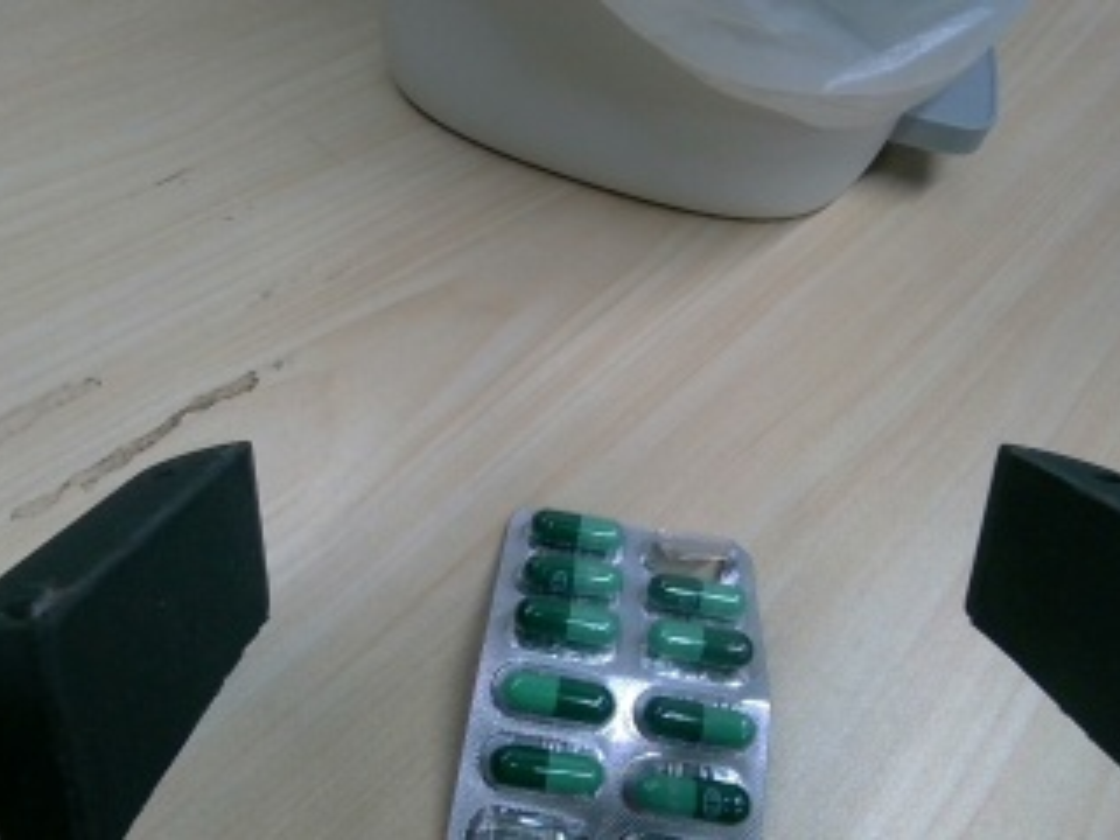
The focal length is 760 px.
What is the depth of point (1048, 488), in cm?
7.9
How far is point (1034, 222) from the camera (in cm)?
27.0
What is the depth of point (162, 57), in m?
0.264
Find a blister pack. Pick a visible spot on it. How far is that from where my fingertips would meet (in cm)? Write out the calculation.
Where the fingertips would meet: pixel (614, 470), depth: about 11.4 cm
Blister pack: pixel (617, 719), depth: about 14.6 cm
Forward = object depth - fingertip depth = 14.6 - 11.4 = 3.2 cm
Right of the fingertips: about 0.3 cm
Down from the fingertips: about 5.0 cm
Straight-line distance = sqrt(forward^2 + right^2 + down^2) = sqrt(3.2^2 + 0.3^2 + 5.0^2) = 5.9 cm
